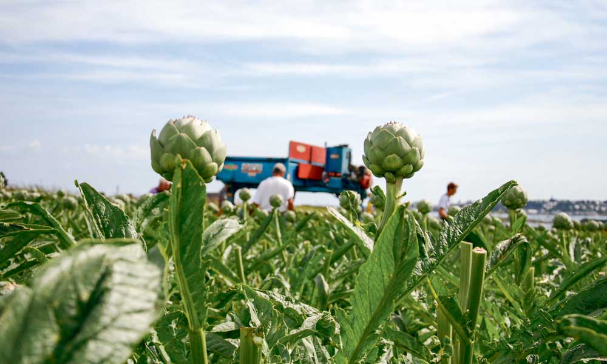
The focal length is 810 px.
The camera is separated from the artichoke plant near (393,160) by 1.54 metres.
In reality, the artichoke flower bud near (187,148) is 0.11 metres wide.
The range from the camera to the thick green stalk near (391,200) is 1.47 metres.
Comparing how far the large green leaf near (189,241) and the artichoke flower bud near (187,148) are from the camera, the farther is the artichoke flower bud.
